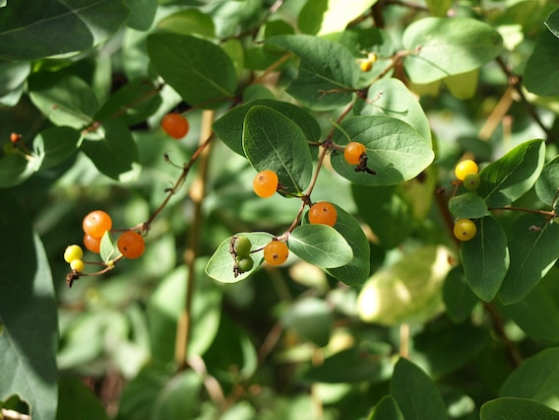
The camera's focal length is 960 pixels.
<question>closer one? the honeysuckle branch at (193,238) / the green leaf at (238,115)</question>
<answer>The green leaf</answer>
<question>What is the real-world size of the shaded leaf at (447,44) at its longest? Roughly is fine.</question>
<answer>Approximately 0.03 meters</answer>
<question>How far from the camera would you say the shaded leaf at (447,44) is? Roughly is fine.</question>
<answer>Approximately 0.27 meters</answer>
